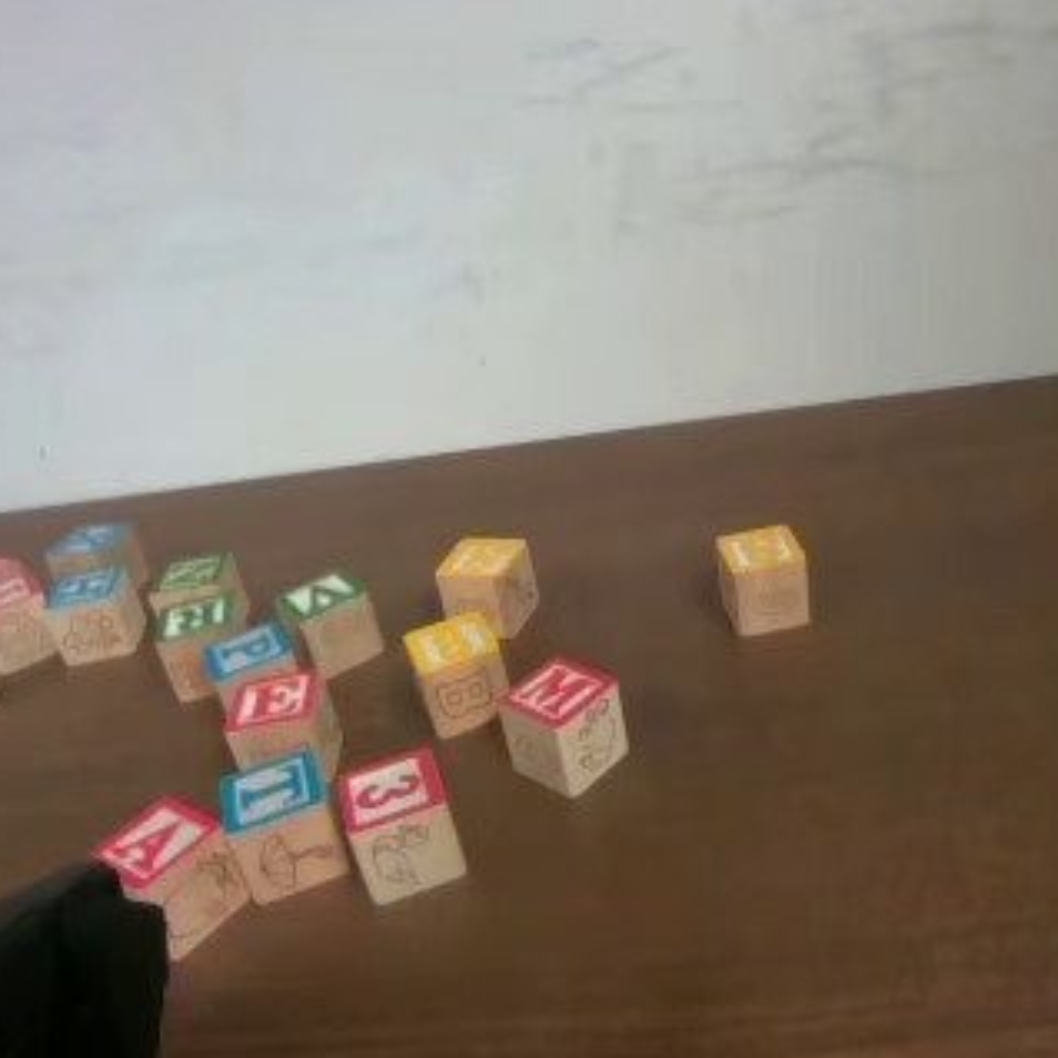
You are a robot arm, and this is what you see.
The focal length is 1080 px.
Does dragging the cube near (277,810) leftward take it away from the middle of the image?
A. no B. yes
B. yes
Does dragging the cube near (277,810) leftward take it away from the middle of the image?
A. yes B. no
A. yes
